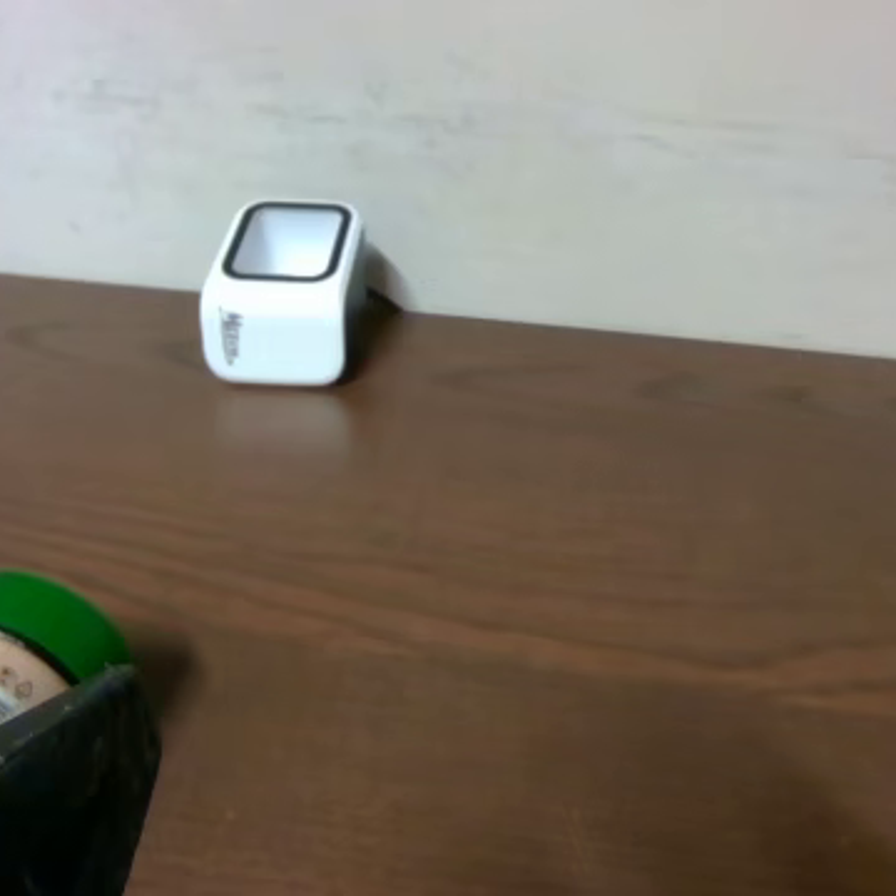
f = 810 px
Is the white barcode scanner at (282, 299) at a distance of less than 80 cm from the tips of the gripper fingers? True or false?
True
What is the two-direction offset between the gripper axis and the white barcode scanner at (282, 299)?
16.6 cm left / 5.0 cm down
